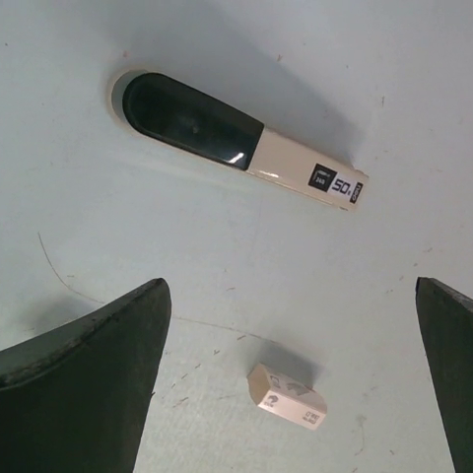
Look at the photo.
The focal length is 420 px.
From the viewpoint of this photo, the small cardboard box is twenty-eight centimetres away.
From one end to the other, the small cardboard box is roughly six centimetres.
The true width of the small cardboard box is three centimetres.
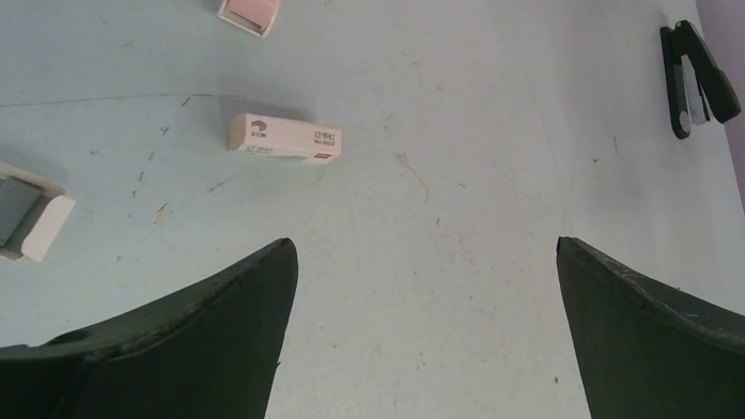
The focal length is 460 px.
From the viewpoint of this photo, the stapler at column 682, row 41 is fifty-nine centimetres away.
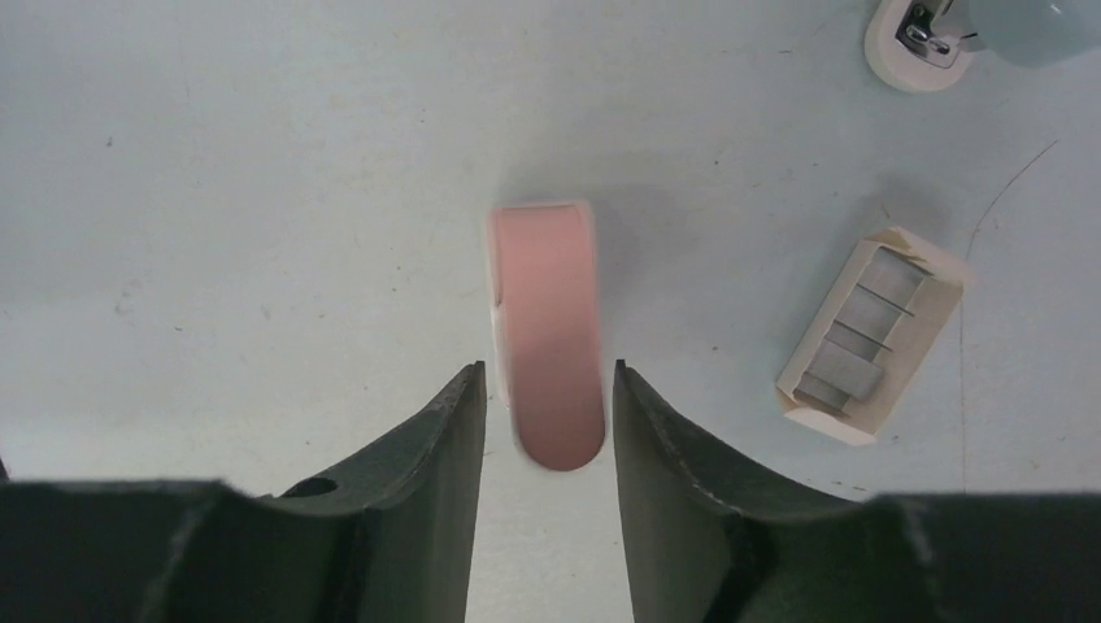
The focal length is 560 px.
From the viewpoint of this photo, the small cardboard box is seventeen centimetres away.
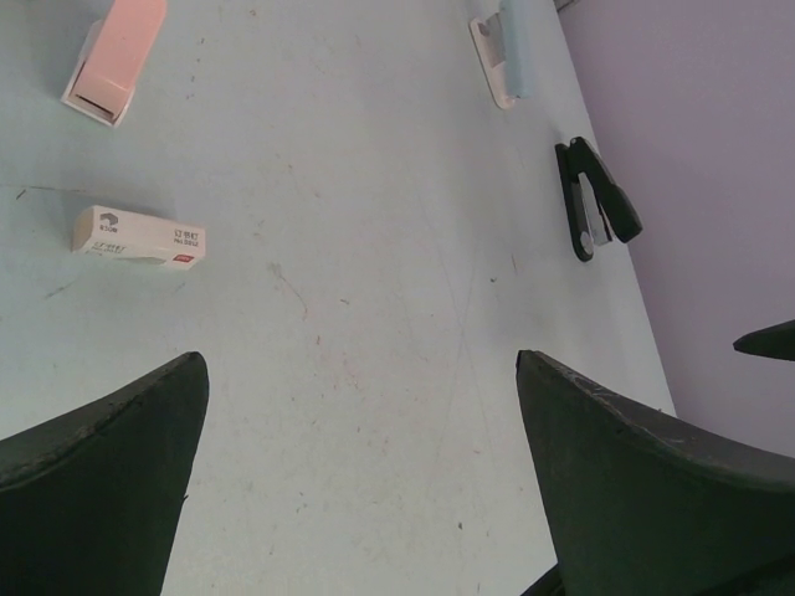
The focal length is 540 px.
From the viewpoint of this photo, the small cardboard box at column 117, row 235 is twenty-four centimetres away.
